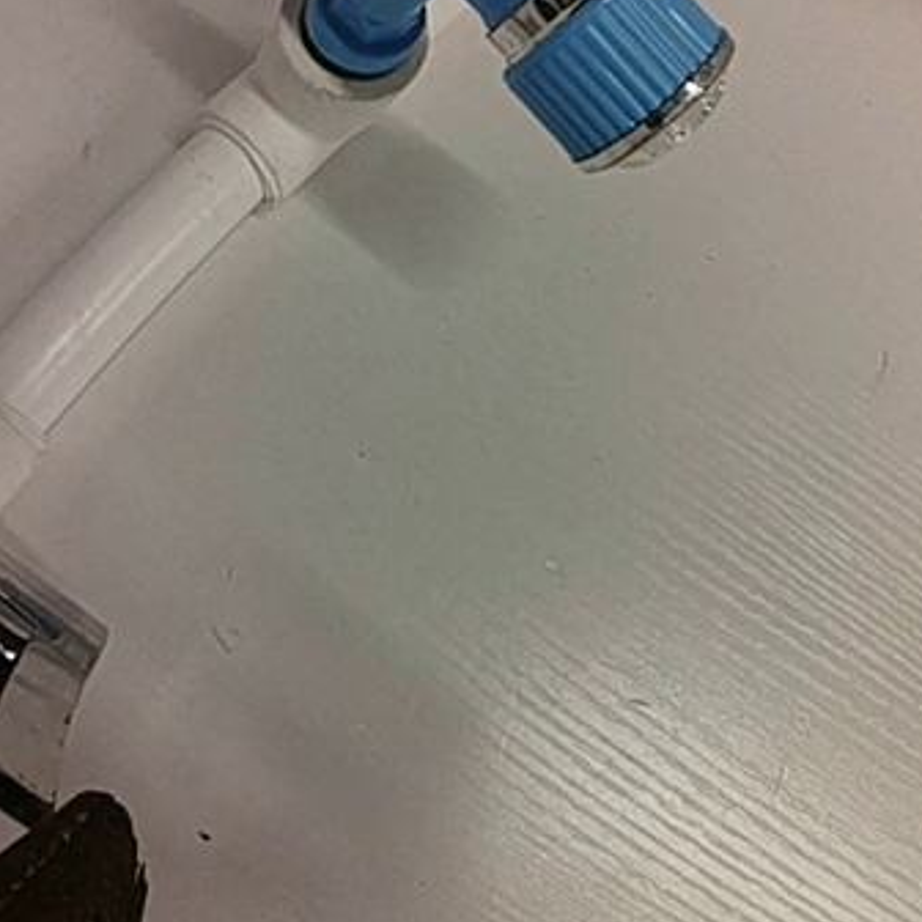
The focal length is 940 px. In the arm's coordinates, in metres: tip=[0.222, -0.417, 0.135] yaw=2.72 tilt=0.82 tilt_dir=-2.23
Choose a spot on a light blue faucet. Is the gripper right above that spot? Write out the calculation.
Light blue faucet: at (613, 50)
Where the gripper would land: (418, 771)
Offset right in the picture ~ 0.016 m
Offset up in the picture ~ 0.123 m
Picture right, in the arm's axes = (cos(yaw), sin(yaw)) = (cos(2.72), sin(2.72)) = (-0.912, 0.409)
Picture up, in the arm's axes = (-sin(yaw), cos(yaw)) = (-0.409, -0.912)
Move = offset right * picture right + offset up * picture up = 0.016 * (-0.912, 0.409) + 0.123 * (-0.409, -0.912) = (-0.065, -0.106) m
Goal = tip + move = (0.222, -0.417) + (-0.065, -0.106) = (0.157, -0.523) m
Distance to move = sqrt((-0.065)**2 + (-0.106)**2) = 0.124 m
Lined up (within 0.02 m)? 0.124 >= 0.02, so no
